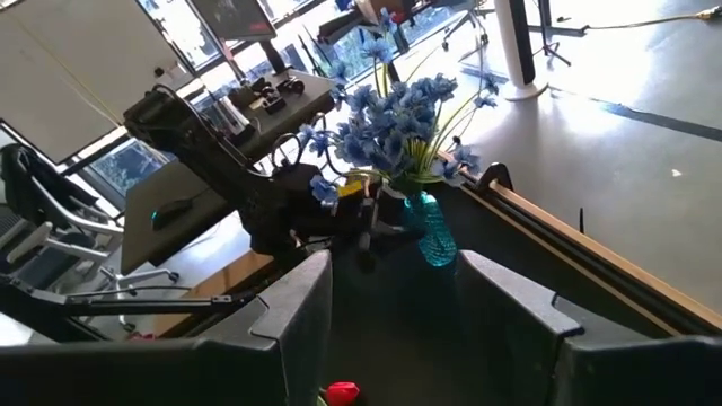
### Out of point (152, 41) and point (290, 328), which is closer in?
point (290, 328)

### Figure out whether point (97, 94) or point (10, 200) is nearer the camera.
point (10, 200)

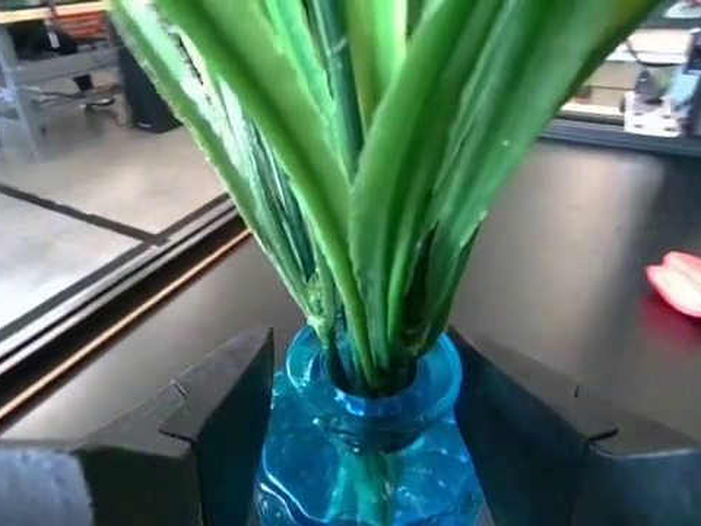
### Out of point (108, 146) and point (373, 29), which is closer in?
point (373, 29)

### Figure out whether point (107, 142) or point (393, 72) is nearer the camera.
point (393, 72)

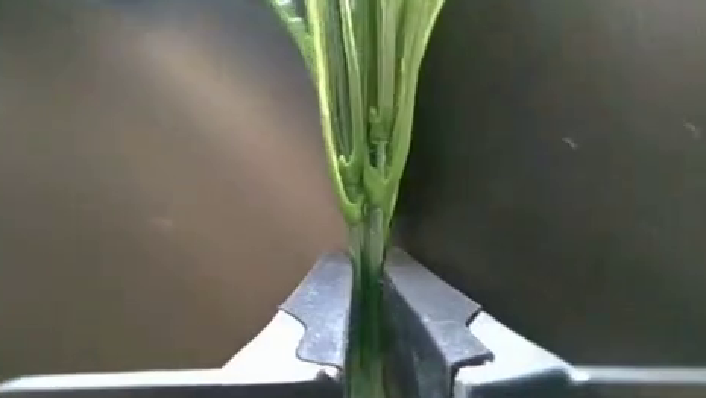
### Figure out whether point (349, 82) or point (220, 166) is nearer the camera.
point (349, 82)

